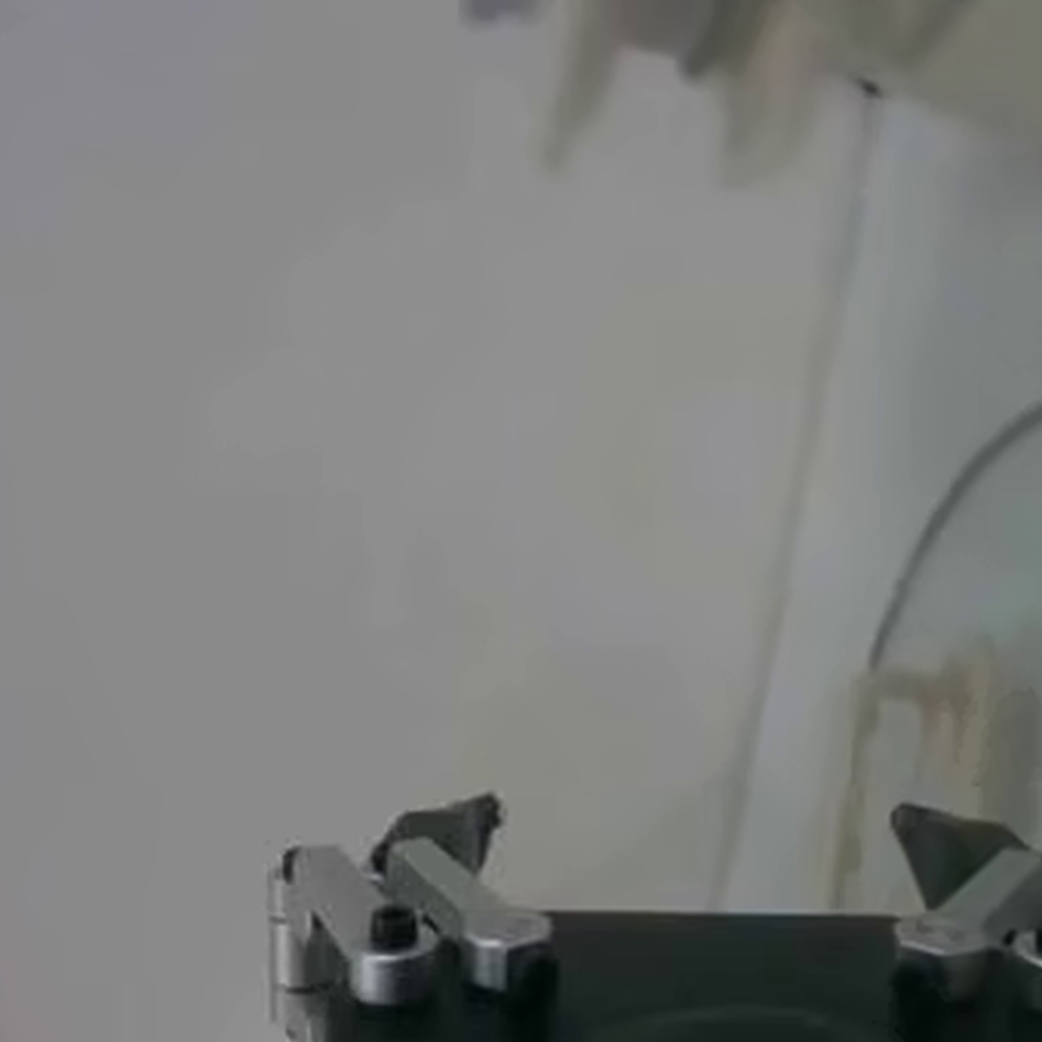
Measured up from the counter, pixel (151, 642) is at 14.6 inches.
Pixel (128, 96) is 16.4 inches above the counter.
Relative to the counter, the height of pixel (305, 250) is 12.2 inches.
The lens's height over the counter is 7.6 inches.
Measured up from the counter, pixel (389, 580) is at 9.3 inches.
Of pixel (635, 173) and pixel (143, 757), pixel (143, 757) is higher.
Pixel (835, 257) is 0.0 inches above the counter.
